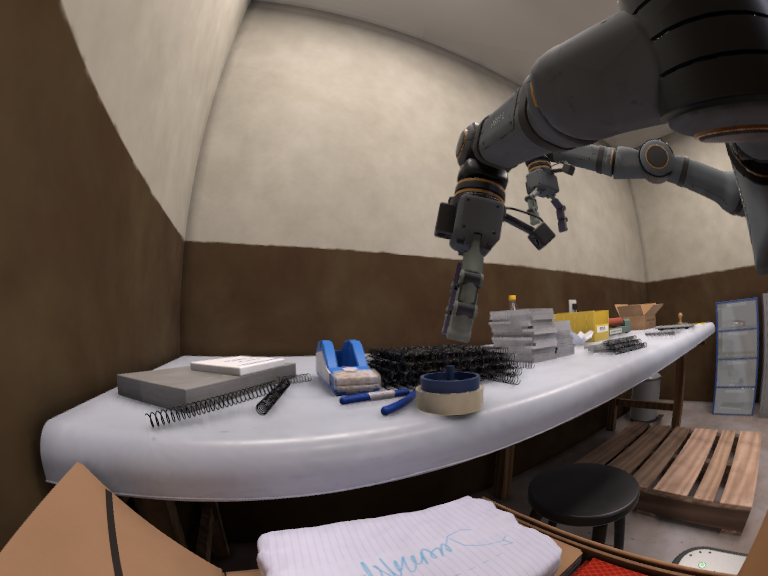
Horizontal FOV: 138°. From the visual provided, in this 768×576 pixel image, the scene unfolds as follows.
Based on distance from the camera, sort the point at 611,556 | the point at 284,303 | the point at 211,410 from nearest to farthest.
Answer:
the point at 611,556
the point at 211,410
the point at 284,303

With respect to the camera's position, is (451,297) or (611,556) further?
(451,297)

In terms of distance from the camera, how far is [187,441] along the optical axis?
229mm

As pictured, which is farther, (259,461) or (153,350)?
(153,350)

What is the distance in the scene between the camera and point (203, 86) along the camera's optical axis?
80.7 cm

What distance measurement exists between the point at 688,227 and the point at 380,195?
288.7cm

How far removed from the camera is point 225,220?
1.018 meters

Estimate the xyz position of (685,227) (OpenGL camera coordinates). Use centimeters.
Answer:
(277.8, 55.7, -197.2)

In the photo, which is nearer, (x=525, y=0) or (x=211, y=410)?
(x=211, y=410)

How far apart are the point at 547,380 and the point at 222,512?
1.168m

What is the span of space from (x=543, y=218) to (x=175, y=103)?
186.2 centimetres

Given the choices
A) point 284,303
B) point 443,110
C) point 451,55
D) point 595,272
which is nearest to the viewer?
point 284,303

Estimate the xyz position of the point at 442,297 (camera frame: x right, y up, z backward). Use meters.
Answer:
(0.249, -0.040, -1.346)

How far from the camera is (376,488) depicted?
1.122m

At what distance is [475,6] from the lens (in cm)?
123.3

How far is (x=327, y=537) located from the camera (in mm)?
212

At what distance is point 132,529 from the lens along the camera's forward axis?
143 mm

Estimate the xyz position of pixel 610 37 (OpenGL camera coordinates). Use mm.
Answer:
(112, 124, -94)

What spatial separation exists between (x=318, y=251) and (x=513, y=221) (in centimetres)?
88.7

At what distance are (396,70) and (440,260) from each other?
1043mm

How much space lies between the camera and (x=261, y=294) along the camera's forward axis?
3.434 ft

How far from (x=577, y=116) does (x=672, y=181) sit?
2.151ft

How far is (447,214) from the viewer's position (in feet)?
1.169
